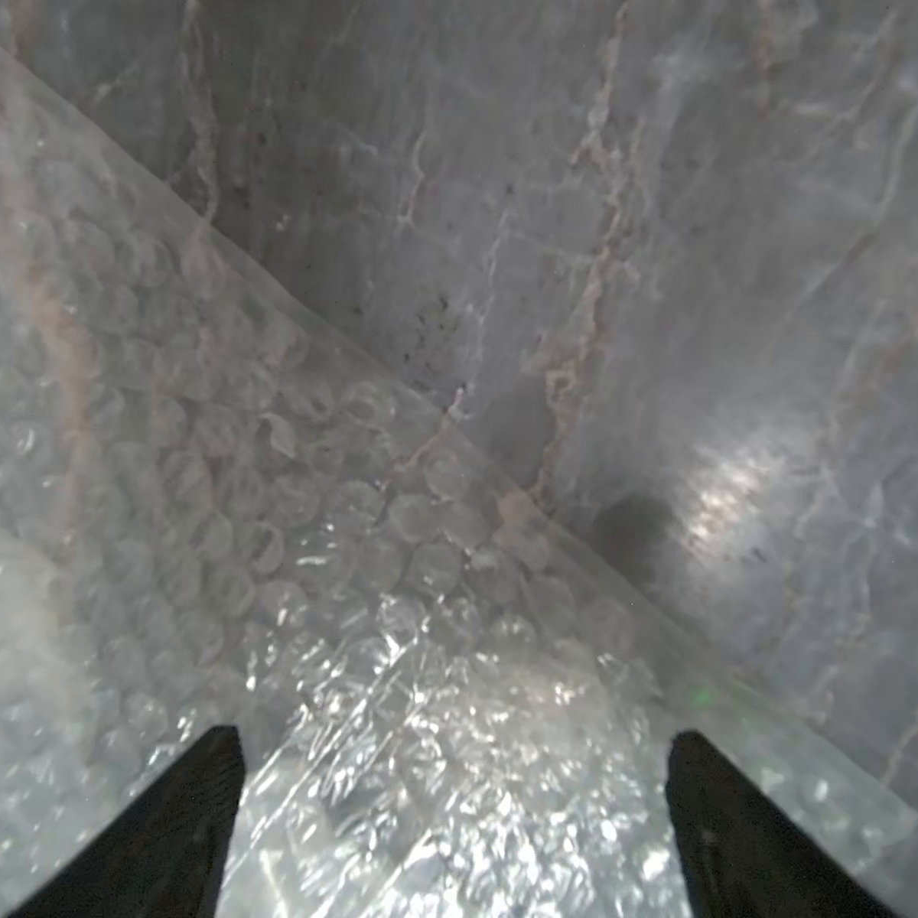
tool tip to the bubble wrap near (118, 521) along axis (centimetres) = 2.7
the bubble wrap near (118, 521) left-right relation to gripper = left
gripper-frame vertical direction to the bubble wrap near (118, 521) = up
